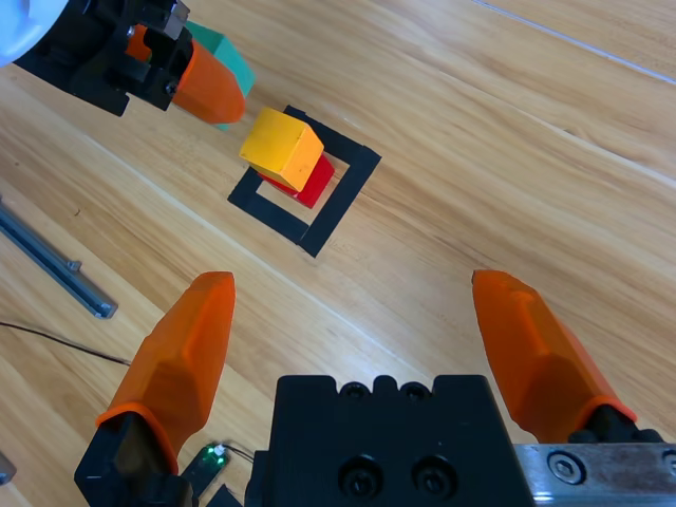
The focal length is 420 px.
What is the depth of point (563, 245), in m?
0.307
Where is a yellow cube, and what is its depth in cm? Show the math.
Position in the image: (282, 147)
Edges: (251, 132), (315, 164)
Apparent span = √((315 - 251)² + (164 - 132)²) = 72 px
Real span ≈ 5.0 cm
Distance from the camera = focal length × real span / apparent span = 420 × 5.0 / 72 = 29.2 cm
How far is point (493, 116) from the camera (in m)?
0.331
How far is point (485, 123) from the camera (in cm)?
33.2
